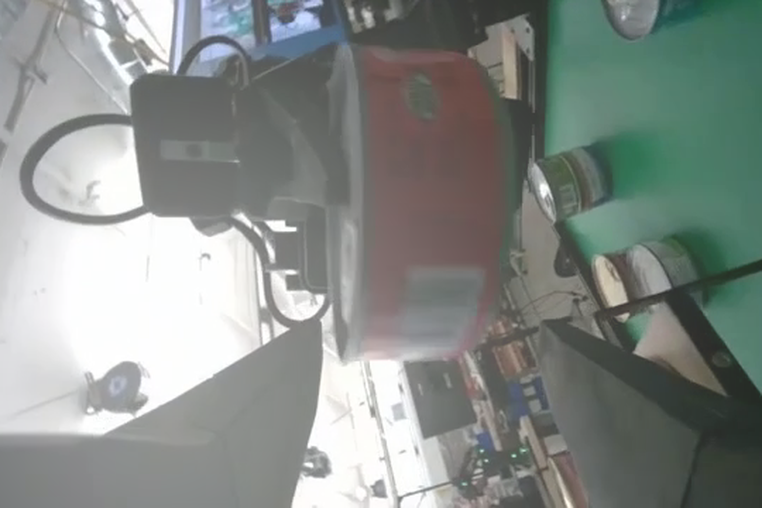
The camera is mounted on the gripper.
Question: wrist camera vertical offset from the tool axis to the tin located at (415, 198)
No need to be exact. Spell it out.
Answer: up: four centimetres

